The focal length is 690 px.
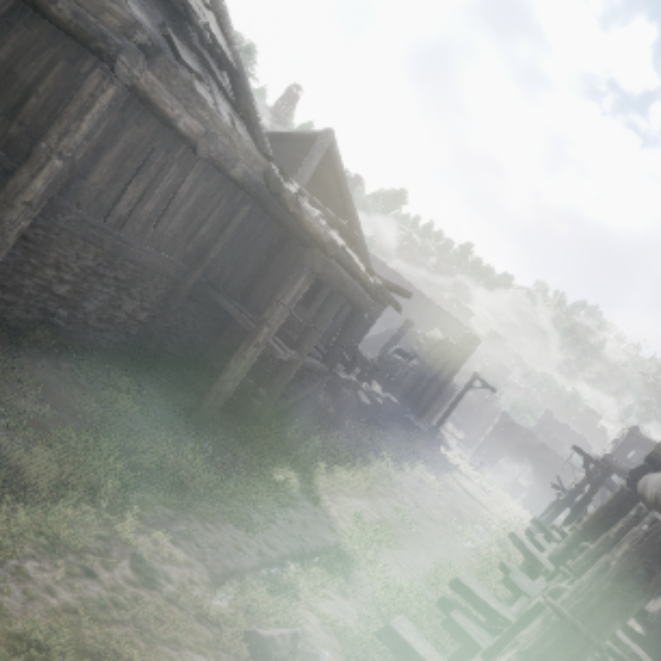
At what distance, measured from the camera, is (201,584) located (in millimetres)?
9275

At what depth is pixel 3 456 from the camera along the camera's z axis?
31.4 feet

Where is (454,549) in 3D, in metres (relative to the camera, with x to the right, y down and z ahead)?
(3.59, 6.34, 19.06)

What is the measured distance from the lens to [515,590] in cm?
788

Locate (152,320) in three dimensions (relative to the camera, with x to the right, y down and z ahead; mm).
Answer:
(-3712, -106, 16254)

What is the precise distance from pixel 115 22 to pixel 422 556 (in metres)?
12.2

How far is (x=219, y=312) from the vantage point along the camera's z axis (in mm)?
18235

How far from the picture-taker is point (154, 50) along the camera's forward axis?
12.4 meters

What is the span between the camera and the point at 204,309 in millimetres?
17618

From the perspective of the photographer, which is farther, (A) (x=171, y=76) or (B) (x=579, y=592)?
(A) (x=171, y=76)

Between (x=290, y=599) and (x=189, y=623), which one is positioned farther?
(x=290, y=599)

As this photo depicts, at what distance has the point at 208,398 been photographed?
15.7 m

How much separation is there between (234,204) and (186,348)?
156 inches

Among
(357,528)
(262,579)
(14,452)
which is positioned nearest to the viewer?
(14,452)

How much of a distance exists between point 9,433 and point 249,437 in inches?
292

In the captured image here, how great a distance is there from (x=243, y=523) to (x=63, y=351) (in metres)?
5.10

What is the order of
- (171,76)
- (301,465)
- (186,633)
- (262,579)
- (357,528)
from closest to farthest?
(186,633) → (262,579) → (171,76) → (357,528) → (301,465)

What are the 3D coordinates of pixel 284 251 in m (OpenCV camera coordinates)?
(-1.03, -1.93, 18.72)

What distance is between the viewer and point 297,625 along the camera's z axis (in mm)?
9461

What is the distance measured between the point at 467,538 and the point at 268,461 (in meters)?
8.62

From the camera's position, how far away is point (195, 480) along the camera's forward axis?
11.8 metres

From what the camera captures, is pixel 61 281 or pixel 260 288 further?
pixel 260 288

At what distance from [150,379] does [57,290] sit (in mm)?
3238
